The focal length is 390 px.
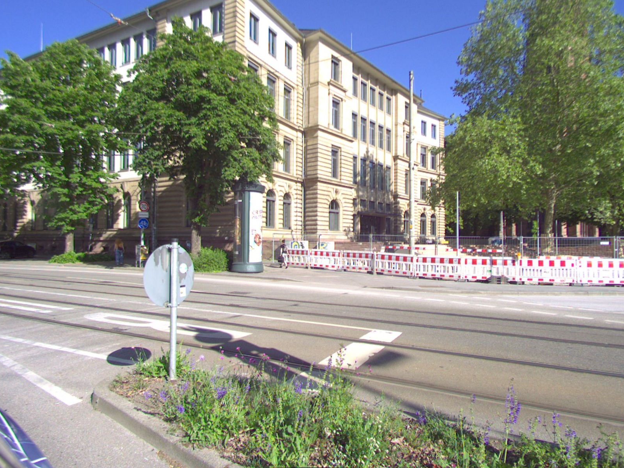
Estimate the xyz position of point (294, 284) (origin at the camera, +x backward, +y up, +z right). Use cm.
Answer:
(-1539, -194, -69)

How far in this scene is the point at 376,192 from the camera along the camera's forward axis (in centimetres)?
4251

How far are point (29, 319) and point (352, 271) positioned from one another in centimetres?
1678

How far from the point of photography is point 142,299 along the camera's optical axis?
1019cm

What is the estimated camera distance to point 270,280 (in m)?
17.2

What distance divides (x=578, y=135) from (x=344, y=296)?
22262 mm

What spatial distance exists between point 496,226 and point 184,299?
7522 centimetres

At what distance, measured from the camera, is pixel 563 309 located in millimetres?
9279

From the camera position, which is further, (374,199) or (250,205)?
(374,199)

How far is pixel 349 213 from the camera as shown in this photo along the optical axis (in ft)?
123

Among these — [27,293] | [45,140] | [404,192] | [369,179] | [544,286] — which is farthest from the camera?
[404,192]

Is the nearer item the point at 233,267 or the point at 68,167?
the point at 233,267

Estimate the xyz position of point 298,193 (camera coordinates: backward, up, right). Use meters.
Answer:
(-34.38, 3.45, -1.15)

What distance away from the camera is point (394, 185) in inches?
1787

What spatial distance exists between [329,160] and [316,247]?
1095cm

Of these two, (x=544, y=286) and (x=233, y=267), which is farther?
(x=233, y=267)

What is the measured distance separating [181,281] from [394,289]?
8.50 meters

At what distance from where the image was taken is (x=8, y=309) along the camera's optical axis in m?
8.66

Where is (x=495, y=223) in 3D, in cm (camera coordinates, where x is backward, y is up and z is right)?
(-6949, 190, 3297)

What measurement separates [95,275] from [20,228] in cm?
2966

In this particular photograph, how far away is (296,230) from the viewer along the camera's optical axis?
34.0 m

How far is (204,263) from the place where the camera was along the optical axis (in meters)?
19.8

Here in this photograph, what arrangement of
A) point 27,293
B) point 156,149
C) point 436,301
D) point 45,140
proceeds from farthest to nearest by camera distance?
point 45,140, point 156,149, point 27,293, point 436,301
